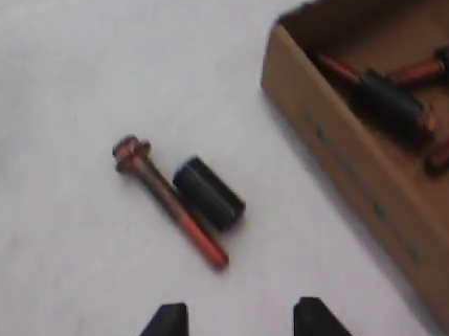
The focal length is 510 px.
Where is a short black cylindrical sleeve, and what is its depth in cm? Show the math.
Location: (209, 193)
Edge pixels: (180, 166), (237, 223)
Size in the image = sqrt((237 - 180)^2 + (223 - 166)^2) = 81 px
True size: about 3.7 cm
Distance from the camera = focal length * true size / size in the image = 510 * 3.7 / 81 = 23.3 cm
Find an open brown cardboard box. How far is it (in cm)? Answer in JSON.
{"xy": [365, 206], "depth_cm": 23.8}
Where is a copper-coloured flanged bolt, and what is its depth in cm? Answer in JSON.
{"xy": [172, 204], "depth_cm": 23.8}
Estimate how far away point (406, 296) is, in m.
0.242
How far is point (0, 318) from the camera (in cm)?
22.6
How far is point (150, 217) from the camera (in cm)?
24.6
